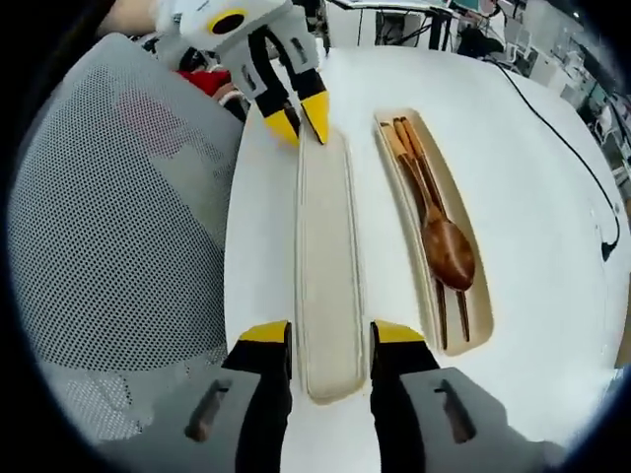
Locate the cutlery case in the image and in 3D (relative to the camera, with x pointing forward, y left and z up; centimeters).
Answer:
[480, 316], at (11.7, -11.8, -6.6)

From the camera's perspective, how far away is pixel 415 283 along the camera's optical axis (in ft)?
0.50

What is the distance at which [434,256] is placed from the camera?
13.6cm

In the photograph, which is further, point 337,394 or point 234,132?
point 234,132

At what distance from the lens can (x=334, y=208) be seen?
6.14 inches

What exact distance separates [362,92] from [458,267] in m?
0.26

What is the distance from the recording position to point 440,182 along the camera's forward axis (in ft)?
0.56

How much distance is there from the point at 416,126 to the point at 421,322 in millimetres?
194

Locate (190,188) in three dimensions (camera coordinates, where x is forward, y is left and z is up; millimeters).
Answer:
(179, 139, 43)

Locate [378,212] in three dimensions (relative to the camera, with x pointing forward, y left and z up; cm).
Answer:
(17.7, -4.5, 1.6)

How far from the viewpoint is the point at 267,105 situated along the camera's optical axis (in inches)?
6.01

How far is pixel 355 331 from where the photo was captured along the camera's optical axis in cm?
13.0

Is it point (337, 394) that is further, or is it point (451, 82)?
point (451, 82)

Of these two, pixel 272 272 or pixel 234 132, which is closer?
pixel 272 272

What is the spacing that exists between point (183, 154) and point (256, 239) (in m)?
0.12

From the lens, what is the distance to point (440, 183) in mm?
170

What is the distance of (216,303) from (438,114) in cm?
34.9

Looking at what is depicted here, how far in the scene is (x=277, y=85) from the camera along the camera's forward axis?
148 mm
